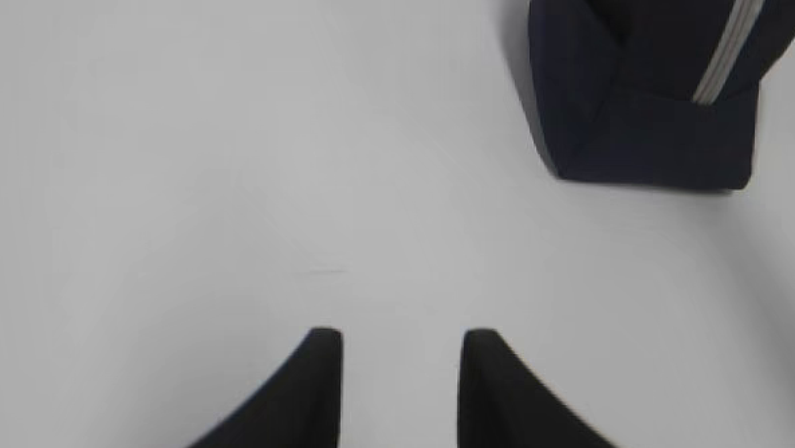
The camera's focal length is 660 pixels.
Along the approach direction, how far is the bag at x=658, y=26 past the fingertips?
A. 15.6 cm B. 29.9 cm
B.
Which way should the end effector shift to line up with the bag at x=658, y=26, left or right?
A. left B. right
B.
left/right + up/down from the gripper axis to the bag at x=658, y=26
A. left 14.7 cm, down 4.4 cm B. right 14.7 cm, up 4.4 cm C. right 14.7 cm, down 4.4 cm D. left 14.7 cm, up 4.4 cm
B.
